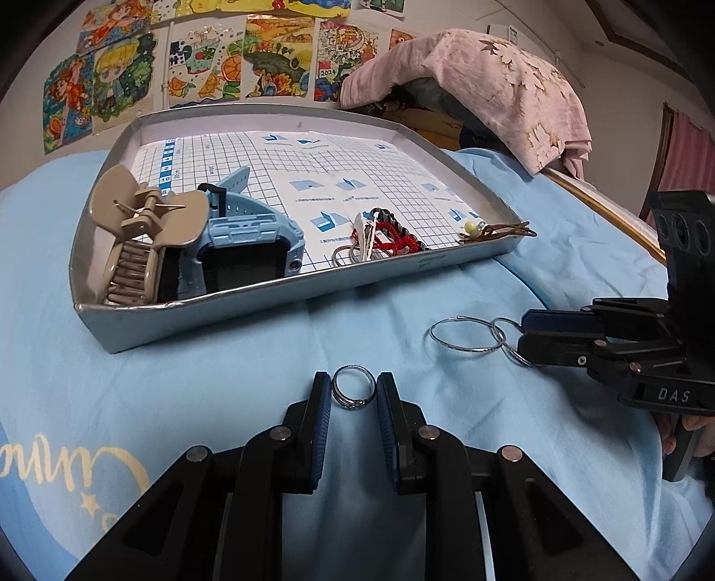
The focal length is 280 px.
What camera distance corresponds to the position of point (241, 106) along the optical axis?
0.724ft

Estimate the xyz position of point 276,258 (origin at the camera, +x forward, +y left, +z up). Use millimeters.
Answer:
(112, 33, 23)

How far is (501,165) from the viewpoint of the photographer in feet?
1.232

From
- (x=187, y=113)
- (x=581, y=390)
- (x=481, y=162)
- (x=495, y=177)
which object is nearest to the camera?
(x=581, y=390)

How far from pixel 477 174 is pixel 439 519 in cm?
42.9

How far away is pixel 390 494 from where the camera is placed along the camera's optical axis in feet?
0.283

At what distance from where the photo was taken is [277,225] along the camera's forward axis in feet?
0.340

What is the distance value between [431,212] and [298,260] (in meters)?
0.166

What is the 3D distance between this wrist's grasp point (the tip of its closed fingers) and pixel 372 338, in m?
0.024

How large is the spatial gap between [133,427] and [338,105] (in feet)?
3.869

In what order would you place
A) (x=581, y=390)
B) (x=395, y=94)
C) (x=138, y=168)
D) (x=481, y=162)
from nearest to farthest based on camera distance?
(x=581, y=390)
(x=138, y=168)
(x=481, y=162)
(x=395, y=94)

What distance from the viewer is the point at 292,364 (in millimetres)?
116

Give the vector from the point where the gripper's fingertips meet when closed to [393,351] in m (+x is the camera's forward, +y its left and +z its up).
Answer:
(0.002, -0.020, 0.015)

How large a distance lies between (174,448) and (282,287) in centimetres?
7.9

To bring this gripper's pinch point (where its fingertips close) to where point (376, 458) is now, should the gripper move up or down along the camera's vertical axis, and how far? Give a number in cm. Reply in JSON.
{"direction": "down", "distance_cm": 2.2}

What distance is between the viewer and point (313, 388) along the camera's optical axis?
101mm

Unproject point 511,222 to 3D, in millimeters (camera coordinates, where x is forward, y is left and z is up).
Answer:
(244, -165, 94)

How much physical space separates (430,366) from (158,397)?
0.122 meters

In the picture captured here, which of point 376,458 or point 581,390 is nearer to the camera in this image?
point 376,458

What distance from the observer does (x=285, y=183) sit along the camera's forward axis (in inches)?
7.52

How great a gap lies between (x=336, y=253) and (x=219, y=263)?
0.258ft

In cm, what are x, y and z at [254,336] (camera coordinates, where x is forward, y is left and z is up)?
(11.9, 4.5, -1.1)

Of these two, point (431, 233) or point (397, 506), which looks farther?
point (431, 233)

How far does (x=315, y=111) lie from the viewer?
10.56 inches

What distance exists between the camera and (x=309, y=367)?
0.117 meters

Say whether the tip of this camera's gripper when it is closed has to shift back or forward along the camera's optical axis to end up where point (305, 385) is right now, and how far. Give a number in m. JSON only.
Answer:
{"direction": "back", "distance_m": 0.020}

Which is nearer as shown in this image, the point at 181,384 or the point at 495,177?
the point at 181,384
